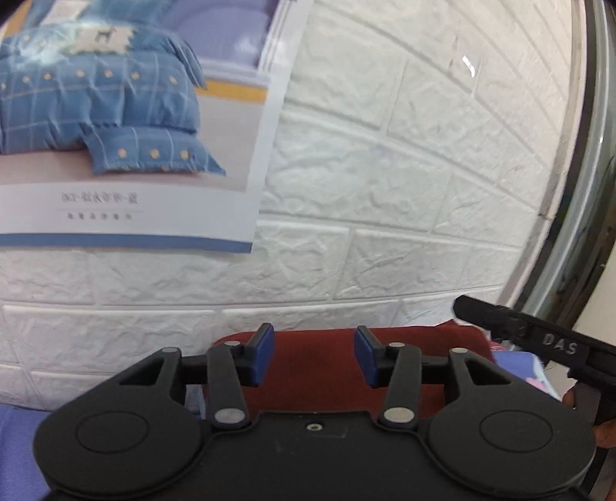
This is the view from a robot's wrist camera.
(1) How far is the white brick wall @ (384, 192) from me, looking through this camera?
Solution: 252 millimetres
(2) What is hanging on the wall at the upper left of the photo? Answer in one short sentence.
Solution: A poster showing blue patterned bedding is on the wall.
(3) Distance from the spot at (330, 124) to the spot at (327, 264)?
Solution: 122 millimetres
(4) Measure the straight-line distance from the white brick wall @ (384, 192) to the spot at (534, 127).
Solution: 299 millimetres
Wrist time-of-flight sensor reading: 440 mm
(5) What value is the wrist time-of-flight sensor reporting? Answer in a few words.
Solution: 440 mm
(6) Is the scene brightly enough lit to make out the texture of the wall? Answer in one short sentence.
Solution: Yes, the light is good enough to see the wall's brick texture clearly.
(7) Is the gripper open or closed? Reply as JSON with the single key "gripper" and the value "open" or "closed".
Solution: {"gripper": "open"}
